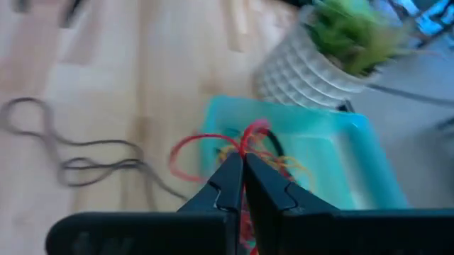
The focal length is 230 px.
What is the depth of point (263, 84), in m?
0.346
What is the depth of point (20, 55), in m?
0.256
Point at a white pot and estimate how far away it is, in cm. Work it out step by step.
Position in the image: (300, 80)
Endpoints: (270, 54), (343, 102)
Size in pixels = sqrt((343 - 270)**2 + (102 - 54)**2) = 87 px
Real size ~ 11.8 cm
Distance from the camera = focal length * real size / size in pixels = 230 * 11.8 / 87 = 31.2 cm
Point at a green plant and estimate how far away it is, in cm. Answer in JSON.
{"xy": [355, 36], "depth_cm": 26.2}
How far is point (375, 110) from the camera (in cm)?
204.2
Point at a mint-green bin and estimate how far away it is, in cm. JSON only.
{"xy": [327, 138], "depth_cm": 38.2}
